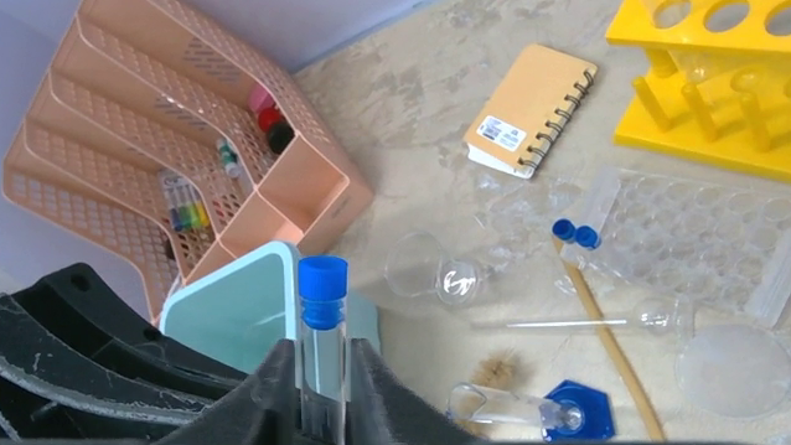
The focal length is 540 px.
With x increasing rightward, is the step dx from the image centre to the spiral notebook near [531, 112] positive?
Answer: yes
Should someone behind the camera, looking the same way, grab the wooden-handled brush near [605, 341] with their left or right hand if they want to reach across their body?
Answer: left
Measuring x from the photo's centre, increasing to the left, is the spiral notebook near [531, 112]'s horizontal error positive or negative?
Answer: negative
